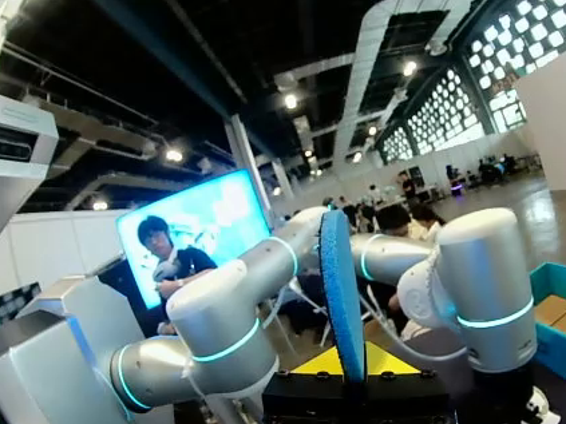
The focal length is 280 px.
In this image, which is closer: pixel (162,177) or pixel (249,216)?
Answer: Pixel (249,216).
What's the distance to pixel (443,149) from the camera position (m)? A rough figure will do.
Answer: 7.0 metres.
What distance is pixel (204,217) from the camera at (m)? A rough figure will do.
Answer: 1.9 metres.
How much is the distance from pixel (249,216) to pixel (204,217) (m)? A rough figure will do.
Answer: 0.3 metres.
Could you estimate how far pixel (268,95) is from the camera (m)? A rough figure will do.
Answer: 7.1 metres.
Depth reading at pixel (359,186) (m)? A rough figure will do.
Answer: 7.4 metres.
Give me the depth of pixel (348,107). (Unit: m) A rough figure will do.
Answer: 7.6 metres.
